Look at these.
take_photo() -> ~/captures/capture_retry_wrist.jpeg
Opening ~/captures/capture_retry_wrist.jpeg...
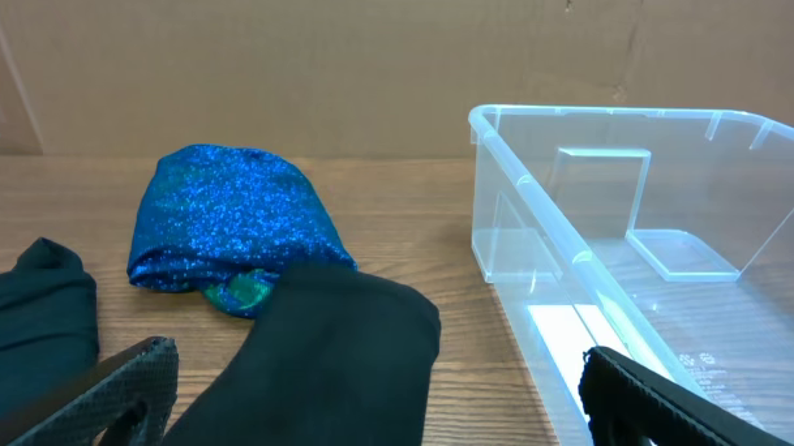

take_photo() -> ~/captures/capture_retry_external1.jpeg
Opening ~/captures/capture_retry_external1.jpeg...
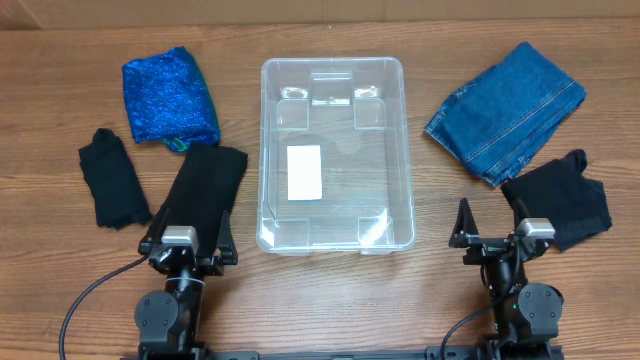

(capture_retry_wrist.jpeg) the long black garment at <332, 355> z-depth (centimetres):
24.5
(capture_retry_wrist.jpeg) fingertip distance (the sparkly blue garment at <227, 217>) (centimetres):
28.8
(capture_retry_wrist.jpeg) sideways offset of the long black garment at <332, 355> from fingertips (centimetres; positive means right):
-2.6
